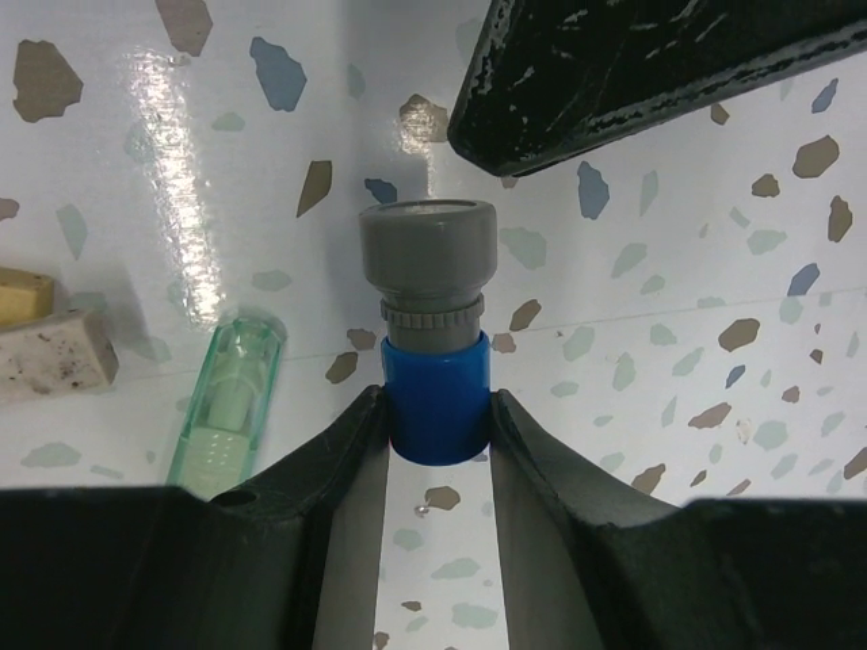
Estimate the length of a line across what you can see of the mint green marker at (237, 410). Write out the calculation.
Actual span: about 2.4 cm
Opposite edges: (192, 397), (265, 418)
Span in pixels = sqrt((265 - 192)^2 + (418 - 397)^2) = 76 px
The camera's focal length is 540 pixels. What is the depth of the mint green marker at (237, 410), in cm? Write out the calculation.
Depth = focal length * actual span / span in pixels = 540 * 2.4 / 76 = 17.1 cm
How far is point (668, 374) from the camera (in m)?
0.220
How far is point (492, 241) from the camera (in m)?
0.119
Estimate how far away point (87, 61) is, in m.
0.132
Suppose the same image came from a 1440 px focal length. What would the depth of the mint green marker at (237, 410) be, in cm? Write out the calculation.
Depth = focal length * actual span / span in pixels = 1440 * 2.4 / 76 = 45.5 cm
